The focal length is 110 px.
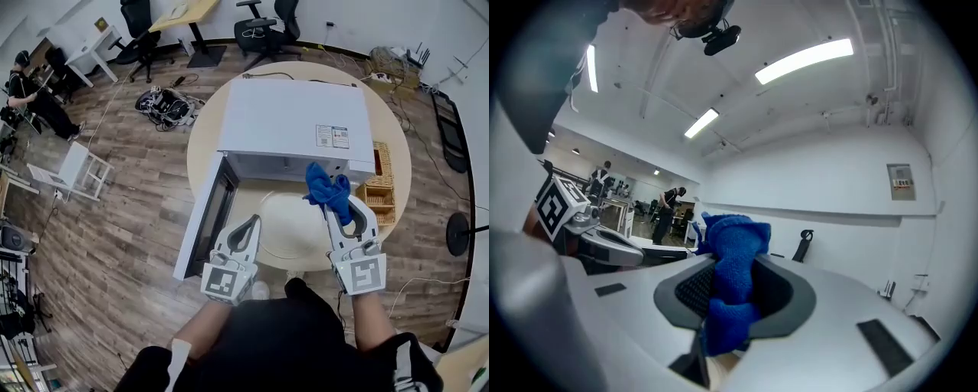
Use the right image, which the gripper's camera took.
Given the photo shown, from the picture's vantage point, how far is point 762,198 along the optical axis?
2399 millimetres

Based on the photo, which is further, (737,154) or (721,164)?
(721,164)

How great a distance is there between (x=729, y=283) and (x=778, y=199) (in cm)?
220.7

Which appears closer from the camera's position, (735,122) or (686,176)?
(735,122)

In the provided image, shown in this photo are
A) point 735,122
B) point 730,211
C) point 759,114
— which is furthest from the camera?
point 730,211

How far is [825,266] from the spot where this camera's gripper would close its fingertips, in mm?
2062

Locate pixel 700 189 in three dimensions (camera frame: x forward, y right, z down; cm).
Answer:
(446.2, -136.1, -26.7)

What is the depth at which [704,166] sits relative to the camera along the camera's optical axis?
4286 millimetres

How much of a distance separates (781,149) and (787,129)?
1.448 ft

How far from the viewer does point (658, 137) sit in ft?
10.279

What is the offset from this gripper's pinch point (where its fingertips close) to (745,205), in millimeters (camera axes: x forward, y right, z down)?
(2579, 241, 166)

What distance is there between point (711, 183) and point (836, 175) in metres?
3.547

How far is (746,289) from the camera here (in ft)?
0.251

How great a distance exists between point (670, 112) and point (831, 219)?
419.7cm

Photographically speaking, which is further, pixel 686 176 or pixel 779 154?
pixel 686 176

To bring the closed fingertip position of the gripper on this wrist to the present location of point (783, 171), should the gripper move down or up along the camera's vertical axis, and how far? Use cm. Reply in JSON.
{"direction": "up", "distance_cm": 55.5}

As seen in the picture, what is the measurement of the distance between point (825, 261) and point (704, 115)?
325.1 cm

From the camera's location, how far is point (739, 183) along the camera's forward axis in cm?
302.8

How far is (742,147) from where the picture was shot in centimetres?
309.3

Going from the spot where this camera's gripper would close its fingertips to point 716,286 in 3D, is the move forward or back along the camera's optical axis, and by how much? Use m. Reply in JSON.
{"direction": "back", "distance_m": 0.025}

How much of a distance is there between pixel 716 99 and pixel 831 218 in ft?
10.027

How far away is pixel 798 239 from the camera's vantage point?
5.684 ft

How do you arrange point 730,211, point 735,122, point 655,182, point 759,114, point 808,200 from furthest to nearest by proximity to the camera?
point 655,182 > point 730,211 > point 735,122 > point 759,114 > point 808,200

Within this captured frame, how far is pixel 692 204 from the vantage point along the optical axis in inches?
182.65

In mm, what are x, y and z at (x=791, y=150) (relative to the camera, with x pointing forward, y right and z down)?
(2149, 1148, -941)

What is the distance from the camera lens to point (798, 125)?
1.884m

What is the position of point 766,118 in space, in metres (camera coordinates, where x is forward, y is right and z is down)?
(2.172, 0.677, -1.681)
